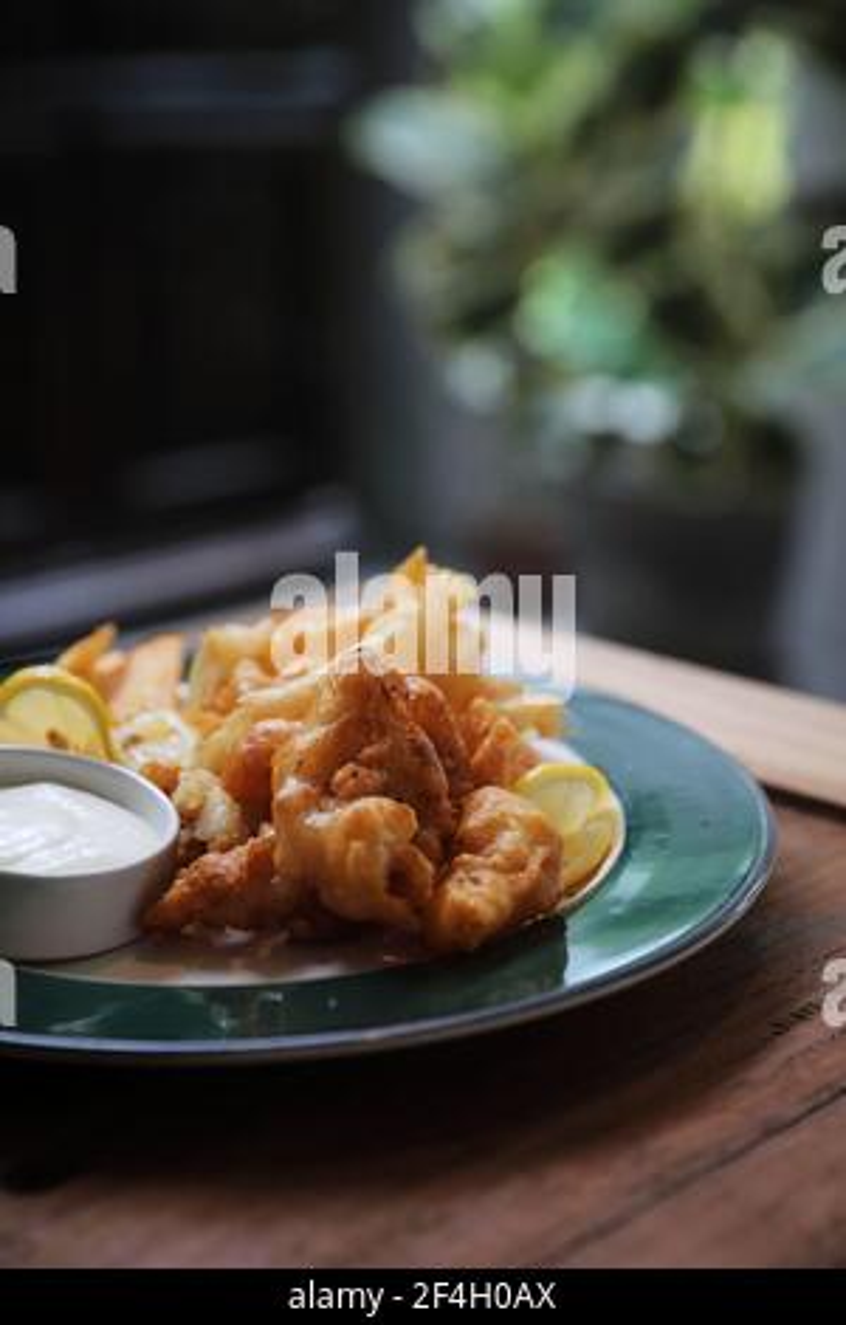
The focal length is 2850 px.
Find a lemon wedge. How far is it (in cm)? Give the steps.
Position in the image: (576, 816)
Edges: (554, 765), (599, 866)
Apparent size = sqrt((599 - 554)**2 + (866 - 765)**2) = 111 px
Physical size ~ 3.4 cm
Distance = focal length * physical size / apparent size = 2850 * 3.4 / 111 = 87.3 cm
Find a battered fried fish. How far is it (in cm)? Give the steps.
Position in the image: (368, 796)
Edges: (359, 920), (379, 663)
Apparent size = sqrt((379 - 359)**2 + (920 - 663)**2) = 258 px
Physical size ~ 7.5 cm
Distance = focal length * physical size / apparent size = 2850 * 7.5 / 258 = 82.8 cm
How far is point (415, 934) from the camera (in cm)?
81.8
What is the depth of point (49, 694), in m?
0.90
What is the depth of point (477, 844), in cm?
82.9
